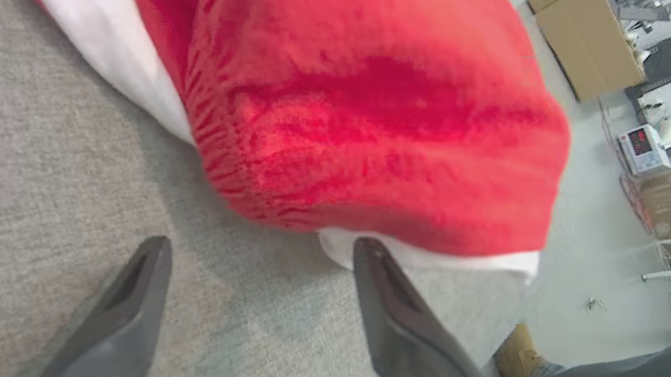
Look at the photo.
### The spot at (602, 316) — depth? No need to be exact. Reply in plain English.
It's 161 cm away.

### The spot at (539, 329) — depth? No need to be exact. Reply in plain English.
It's 122 cm away.

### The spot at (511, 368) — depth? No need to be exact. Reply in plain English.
It's 93 cm away.

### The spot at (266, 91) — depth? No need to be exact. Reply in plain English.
It's 11 cm away.

